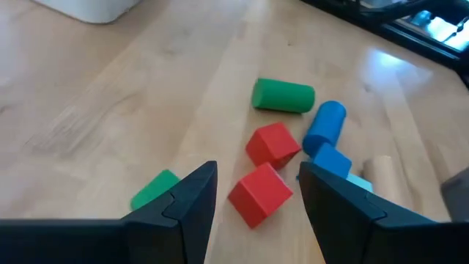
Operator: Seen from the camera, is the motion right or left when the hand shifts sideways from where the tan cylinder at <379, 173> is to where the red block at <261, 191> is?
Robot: left
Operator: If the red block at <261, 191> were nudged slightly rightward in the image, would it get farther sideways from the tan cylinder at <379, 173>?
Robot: no
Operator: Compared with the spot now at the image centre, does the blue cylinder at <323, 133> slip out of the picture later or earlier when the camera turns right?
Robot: later
